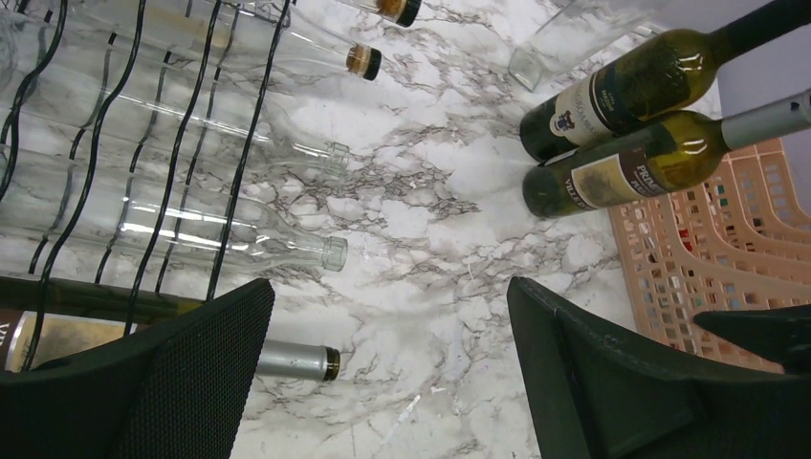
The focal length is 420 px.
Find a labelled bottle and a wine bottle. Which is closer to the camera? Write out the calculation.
Labelled bottle: pixel (319, 53), depth ≈ 43.3 cm
Wine bottle: pixel (660, 76), depth ≈ 37.7 cm
Compare the depths: 37.7 < 43.3
Closer: wine bottle
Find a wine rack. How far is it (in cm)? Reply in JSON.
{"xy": [43, 257], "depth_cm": 31.2}
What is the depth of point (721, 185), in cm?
60.4
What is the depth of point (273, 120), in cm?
40.4
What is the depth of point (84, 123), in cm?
33.4
